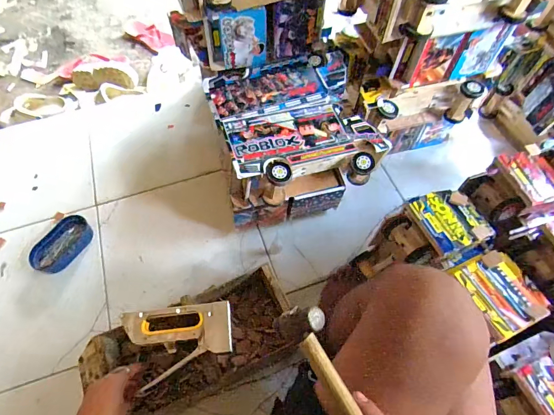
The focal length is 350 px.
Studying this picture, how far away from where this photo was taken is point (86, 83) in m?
1.231

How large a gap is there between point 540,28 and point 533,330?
2.367 feet

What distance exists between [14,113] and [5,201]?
420mm

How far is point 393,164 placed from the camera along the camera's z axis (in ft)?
3.275

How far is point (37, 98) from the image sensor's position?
1203mm

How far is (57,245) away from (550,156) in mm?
1096

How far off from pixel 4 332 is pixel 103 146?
53.8cm

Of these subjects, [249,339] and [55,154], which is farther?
[55,154]

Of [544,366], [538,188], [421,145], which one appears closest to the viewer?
[544,366]

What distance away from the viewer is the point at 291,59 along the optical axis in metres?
0.769

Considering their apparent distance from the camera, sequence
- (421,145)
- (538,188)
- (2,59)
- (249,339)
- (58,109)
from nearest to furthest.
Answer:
(538,188) → (249,339) → (421,145) → (58,109) → (2,59)

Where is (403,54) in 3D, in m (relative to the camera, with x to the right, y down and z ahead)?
(0.259, -0.315, 0.722)

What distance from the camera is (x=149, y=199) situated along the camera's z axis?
922 mm

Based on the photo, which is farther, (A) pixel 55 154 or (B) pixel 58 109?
(B) pixel 58 109

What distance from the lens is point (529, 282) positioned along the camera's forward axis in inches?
21.82

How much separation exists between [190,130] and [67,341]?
641 mm

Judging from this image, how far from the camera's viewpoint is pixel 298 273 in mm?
863

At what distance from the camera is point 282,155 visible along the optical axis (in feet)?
2.196

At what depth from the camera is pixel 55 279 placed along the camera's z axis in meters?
0.820

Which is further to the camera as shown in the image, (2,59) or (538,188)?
(2,59)

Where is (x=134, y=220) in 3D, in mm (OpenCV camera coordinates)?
(-374, 33, 887)

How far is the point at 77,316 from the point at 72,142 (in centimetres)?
53.5

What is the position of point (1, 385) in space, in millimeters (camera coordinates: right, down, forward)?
(-587, 378, 713)
